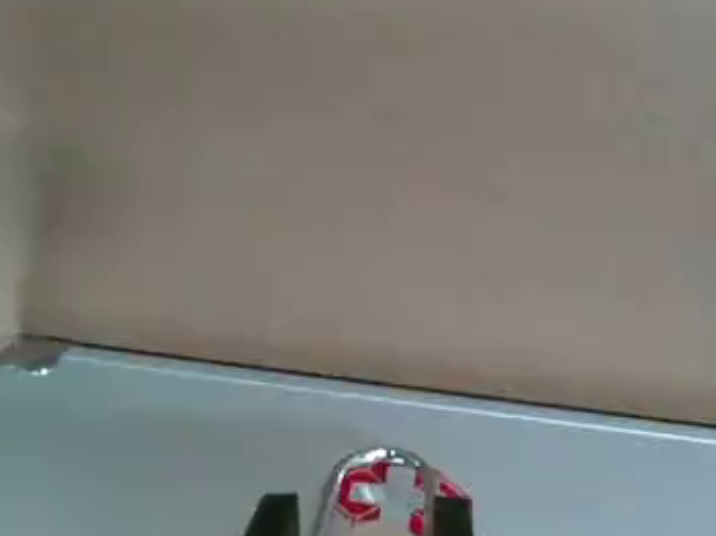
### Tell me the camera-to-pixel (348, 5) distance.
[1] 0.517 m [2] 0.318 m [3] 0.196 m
[3] 0.196 m

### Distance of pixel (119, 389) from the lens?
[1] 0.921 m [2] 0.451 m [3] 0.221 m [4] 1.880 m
[3] 0.221 m

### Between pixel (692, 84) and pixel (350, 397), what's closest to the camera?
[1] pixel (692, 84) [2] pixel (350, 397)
[1] pixel (692, 84)

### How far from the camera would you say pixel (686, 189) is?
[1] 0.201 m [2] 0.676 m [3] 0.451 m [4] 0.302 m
[1] 0.201 m

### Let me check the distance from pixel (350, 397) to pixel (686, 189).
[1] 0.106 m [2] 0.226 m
[1] 0.106 m

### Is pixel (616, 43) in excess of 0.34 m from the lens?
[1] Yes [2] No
[2] No

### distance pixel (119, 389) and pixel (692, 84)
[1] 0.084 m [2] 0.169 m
[2] 0.169 m

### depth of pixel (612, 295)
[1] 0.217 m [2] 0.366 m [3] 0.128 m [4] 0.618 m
[1] 0.217 m

